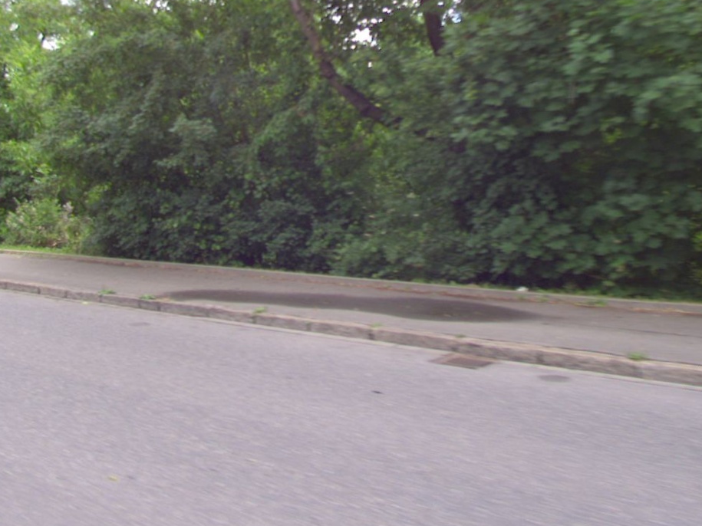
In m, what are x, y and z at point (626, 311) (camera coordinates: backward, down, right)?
(-8.76, 0.49, 2.97)

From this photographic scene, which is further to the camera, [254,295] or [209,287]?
[209,287]

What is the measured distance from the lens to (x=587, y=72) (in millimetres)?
8155

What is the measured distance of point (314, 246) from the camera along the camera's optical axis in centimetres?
1323

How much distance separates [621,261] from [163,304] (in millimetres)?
5758

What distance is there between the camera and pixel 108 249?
55.2 ft

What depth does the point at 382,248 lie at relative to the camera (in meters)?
12.3

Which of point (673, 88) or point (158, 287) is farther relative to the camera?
point (158, 287)

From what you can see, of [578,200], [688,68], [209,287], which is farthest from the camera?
[209,287]

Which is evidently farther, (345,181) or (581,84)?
(345,181)

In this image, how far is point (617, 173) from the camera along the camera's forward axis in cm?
939

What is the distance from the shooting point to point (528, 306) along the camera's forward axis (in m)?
9.09

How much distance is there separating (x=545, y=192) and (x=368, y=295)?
102 inches

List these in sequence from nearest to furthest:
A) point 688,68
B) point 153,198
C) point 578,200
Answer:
point 688,68 → point 578,200 → point 153,198

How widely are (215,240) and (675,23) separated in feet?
28.1

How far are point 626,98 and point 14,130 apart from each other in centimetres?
1853

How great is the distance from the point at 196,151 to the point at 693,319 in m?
7.94

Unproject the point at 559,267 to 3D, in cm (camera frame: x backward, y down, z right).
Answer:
(-1014, 4, 264)

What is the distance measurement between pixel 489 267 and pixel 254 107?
5297 millimetres

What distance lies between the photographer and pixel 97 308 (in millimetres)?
10150

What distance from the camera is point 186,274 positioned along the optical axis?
41.0 ft

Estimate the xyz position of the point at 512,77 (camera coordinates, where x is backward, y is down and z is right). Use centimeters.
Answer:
(-985, -232, 205)

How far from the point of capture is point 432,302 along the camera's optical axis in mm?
9389
